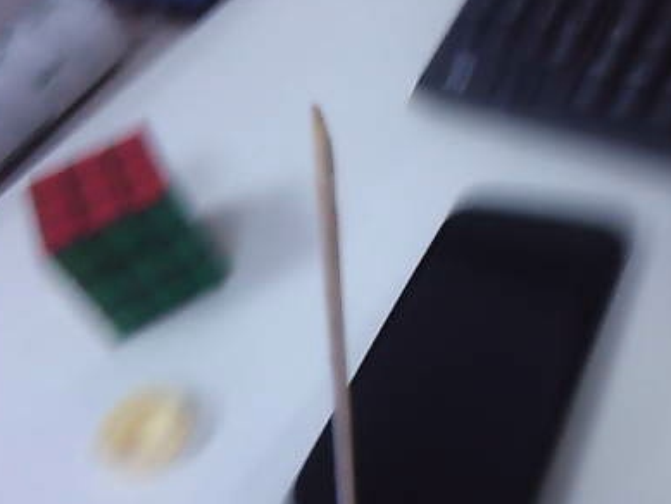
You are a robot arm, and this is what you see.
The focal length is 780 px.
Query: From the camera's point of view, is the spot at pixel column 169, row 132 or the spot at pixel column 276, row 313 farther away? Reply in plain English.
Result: The spot at pixel column 169, row 132 is the more distant one.
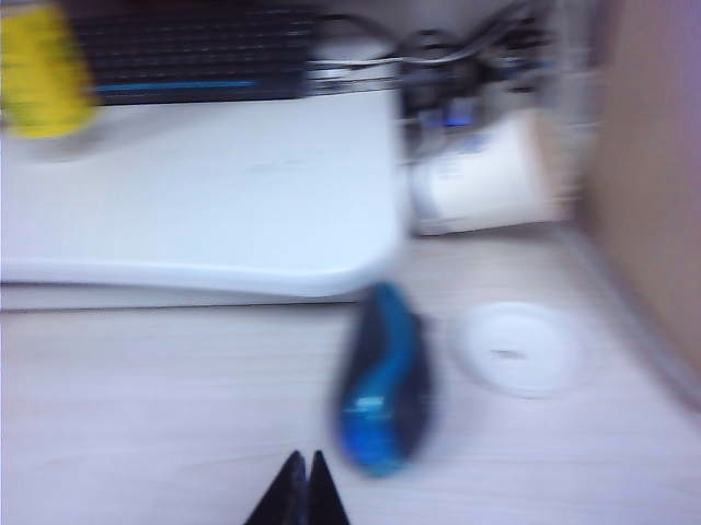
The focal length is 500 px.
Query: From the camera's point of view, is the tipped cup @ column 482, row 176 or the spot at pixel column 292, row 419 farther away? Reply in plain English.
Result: The tipped cup @ column 482, row 176 is the more distant one.
